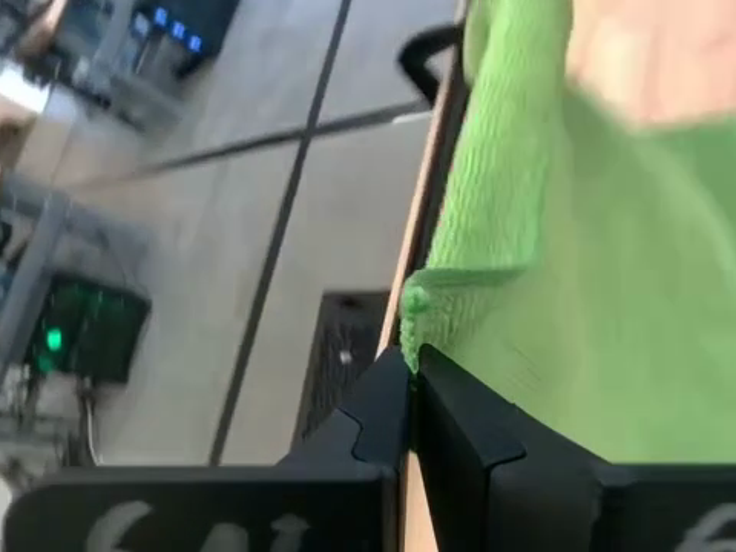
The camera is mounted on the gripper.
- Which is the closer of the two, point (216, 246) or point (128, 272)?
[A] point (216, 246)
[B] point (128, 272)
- A
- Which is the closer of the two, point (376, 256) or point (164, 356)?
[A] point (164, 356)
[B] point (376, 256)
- B
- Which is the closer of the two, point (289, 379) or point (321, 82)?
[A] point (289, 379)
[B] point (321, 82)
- A
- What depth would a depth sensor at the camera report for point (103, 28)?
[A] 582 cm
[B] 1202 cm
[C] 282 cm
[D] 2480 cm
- C
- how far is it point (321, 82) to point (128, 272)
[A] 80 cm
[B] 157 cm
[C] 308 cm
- B
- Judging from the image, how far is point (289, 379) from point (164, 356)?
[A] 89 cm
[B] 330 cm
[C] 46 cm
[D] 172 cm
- A
